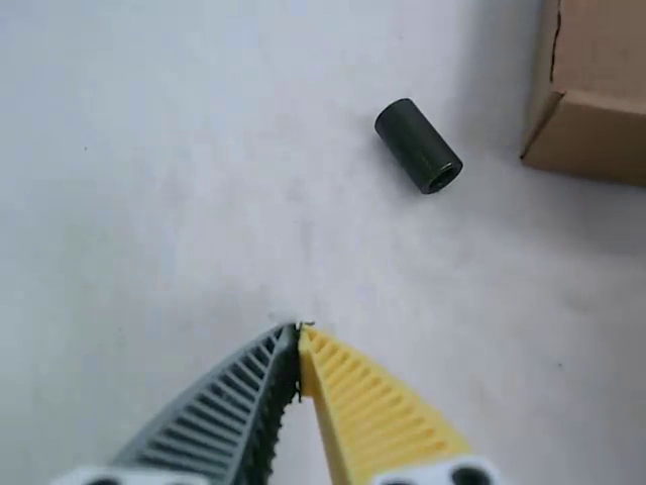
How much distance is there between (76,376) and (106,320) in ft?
0.07

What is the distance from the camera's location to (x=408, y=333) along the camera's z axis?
168 mm

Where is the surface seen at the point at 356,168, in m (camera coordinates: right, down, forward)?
(0.014, -0.031, 0.189)

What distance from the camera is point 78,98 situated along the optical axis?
21.5cm

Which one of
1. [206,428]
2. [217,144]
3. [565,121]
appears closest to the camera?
[206,428]

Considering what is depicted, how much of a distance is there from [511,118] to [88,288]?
7.23 inches

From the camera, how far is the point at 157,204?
19.1 cm

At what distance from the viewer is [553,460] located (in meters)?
0.15

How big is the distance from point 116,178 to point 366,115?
0.11m

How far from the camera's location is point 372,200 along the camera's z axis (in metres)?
0.18

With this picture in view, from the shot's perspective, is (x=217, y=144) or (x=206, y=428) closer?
(x=206, y=428)

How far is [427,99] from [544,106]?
0.06 m

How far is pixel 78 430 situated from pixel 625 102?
212 mm

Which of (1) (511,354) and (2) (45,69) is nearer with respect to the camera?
(1) (511,354)

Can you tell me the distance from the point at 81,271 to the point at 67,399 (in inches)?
1.91

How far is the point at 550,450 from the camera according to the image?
0.491ft

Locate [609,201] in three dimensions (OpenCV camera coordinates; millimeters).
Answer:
(109, -16, 175)

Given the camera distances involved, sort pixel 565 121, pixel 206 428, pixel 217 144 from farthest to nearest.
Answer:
pixel 217 144, pixel 565 121, pixel 206 428

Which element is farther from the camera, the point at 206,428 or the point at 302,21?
the point at 302,21

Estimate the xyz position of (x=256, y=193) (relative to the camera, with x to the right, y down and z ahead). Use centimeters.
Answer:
(-2.8, -2.1, 18.9)

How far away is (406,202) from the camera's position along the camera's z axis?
0.18 metres

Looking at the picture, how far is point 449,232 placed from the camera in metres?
0.18

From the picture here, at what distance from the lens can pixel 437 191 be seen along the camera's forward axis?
0.18 meters
